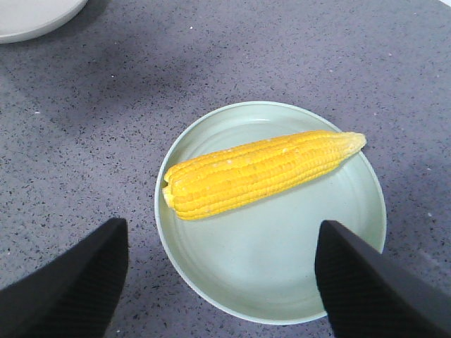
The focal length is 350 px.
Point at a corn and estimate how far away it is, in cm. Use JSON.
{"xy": [208, 184], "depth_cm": 26.8}
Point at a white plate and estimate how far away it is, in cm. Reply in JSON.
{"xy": [25, 19], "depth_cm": 37.9}
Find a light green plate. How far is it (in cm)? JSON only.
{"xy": [246, 257], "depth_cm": 28.5}
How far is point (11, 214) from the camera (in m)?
0.292
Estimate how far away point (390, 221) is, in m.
0.318
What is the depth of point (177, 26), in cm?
40.6
